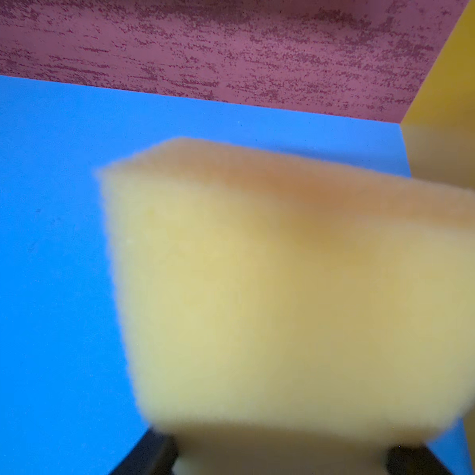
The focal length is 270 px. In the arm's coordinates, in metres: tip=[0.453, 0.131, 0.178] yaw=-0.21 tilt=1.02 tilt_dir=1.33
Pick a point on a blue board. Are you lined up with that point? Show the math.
Blue board: at (17, 396)
Going straight down, the gripper lands at: (269, 387)
Error right in the image ~ -0.100 m
Error up in the image ~ -0.003 m
Image right, in the arm's axes = (cos(yaw), sin(yaw)) = (cos(-0.21), sin(-0.21)) = (0.978, -0.208)
Image up, in the arm's axes = (-sin(yaw), cos(yaw)) = (0.208, 0.978)
Move = error right * image right + error up * image up = -0.100 * (0.978, -0.208) + (-0.003) * (0.208, 0.978) = (-0.098, 0.018) m
Target = tip + move = (0.453, 0.131) + (-0.098, 0.018) = (0.355, 0.149) m
Length of the move = sqrt((-0.098)**2 + 0.018**2) = 0.100 m
Lined up (within 0.02 m)? 0.100 >= 0.02, so no
